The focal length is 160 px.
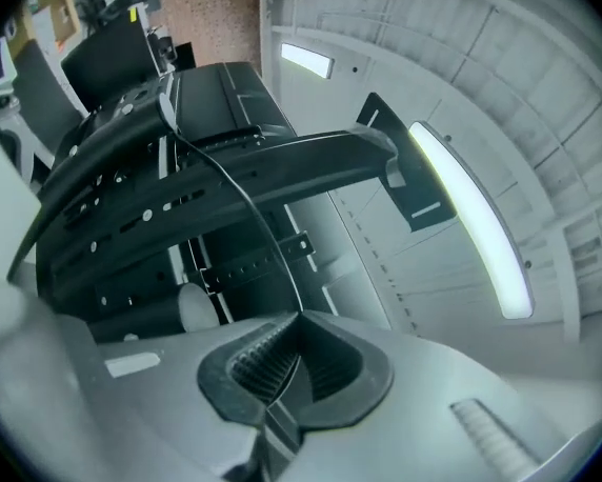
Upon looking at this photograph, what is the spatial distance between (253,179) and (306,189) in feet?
0.158

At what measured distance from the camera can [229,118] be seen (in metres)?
0.256

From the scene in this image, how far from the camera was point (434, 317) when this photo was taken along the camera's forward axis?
147.7 cm

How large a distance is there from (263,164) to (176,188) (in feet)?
0.298

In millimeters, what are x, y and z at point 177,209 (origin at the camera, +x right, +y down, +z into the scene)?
(-110, -27, 118)

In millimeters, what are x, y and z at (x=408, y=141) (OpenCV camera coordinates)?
(153, -140, 174)

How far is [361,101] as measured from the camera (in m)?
1.184

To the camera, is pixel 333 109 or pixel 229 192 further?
pixel 333 109

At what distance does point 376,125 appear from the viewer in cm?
22.5

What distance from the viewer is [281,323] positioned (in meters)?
0.089

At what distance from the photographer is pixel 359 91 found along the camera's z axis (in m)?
1.124

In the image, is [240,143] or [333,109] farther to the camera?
[333,109]

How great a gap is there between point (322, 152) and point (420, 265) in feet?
6.097

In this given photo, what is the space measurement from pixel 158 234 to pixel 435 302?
2.206 m

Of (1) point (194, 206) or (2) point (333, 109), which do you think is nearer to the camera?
(1) point (194, 206)

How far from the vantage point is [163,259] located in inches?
4.49

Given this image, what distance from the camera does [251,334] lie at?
0.074 metres
